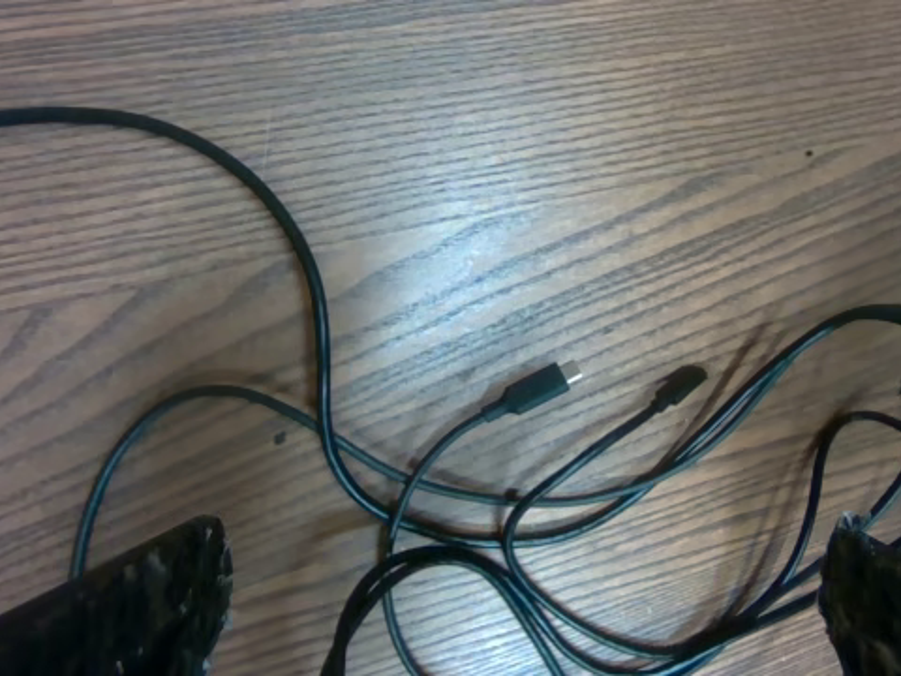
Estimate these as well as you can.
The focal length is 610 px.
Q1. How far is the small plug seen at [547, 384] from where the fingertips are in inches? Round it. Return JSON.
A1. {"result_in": 6}

